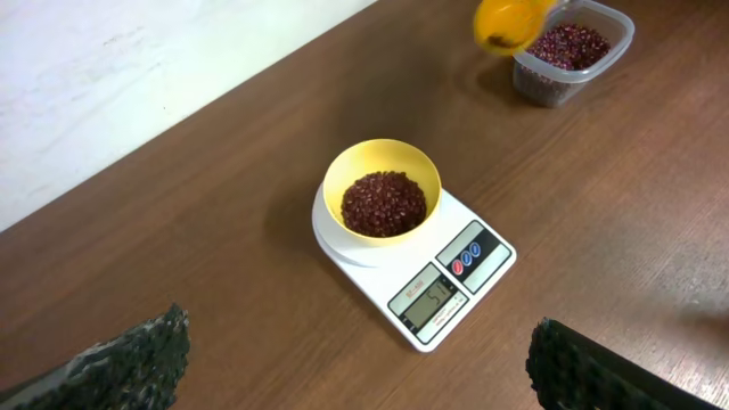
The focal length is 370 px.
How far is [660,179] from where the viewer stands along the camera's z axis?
0.456m

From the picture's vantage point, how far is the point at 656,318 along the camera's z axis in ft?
1.231

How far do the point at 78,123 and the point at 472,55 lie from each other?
1.872 ft

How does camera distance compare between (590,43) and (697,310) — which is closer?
(697,310)

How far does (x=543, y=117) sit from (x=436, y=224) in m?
0.245

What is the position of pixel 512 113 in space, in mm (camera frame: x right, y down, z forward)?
(209, -132, 526)

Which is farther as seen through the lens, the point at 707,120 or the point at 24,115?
the point at 707,120

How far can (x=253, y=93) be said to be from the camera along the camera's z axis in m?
0.582

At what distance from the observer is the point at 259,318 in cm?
40.3

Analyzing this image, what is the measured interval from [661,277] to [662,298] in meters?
0.025

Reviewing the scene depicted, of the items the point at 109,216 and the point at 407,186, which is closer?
the point at 407,186

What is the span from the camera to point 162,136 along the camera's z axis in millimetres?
550

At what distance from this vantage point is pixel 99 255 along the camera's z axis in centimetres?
45.5

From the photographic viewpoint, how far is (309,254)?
0.437 meters

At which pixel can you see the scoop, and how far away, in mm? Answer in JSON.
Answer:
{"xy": [509, 23], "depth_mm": 374}

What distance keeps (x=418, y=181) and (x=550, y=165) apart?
0.193 metres

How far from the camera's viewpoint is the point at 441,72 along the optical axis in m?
0.579

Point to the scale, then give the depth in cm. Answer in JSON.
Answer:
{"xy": [427, 284], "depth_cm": 38.8}

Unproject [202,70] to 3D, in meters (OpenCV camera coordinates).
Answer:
(-0.239, -0.198, 0.537)
